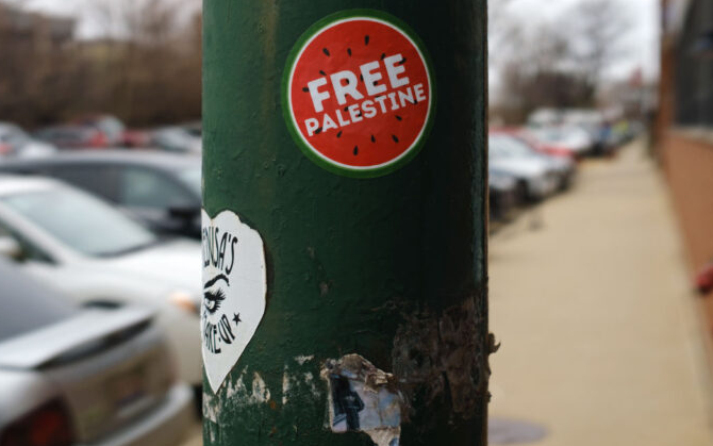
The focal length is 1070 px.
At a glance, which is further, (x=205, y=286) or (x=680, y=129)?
(x=680, y=129)

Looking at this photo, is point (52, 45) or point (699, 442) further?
point (52, 45)

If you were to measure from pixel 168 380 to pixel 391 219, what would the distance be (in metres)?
4.59

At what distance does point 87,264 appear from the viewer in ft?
24.1

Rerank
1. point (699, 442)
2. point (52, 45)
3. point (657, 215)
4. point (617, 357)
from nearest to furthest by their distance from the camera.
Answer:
point (699, 442) < point (617, 357) < point (657, 215) < point (52, 45)

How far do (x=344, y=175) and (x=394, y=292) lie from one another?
0.18 metres

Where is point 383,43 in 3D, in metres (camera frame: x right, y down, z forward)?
(0.04, -0.25, 1.45)

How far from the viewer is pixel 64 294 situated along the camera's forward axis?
6.39 metres

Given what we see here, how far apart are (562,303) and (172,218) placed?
4386mm

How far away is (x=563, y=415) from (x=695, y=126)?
6.91 metres

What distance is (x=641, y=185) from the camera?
30.7 metres

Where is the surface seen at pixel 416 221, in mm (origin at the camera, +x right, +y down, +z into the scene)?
(83, -2, 1476)

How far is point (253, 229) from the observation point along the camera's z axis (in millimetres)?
1511

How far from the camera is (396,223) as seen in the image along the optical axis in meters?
1.46

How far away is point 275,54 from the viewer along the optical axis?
4.85 ft

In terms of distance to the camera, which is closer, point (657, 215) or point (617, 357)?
point (617, 357)

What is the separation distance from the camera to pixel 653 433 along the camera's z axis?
266 inches

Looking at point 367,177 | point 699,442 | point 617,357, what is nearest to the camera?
point 367,177

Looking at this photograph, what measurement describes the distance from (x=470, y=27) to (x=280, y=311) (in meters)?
0.49

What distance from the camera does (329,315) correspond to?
1475 mm

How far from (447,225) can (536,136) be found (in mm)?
38895

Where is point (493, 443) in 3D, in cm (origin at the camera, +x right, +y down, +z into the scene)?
(84, 136, 660)

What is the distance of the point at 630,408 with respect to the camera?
7.37 meters
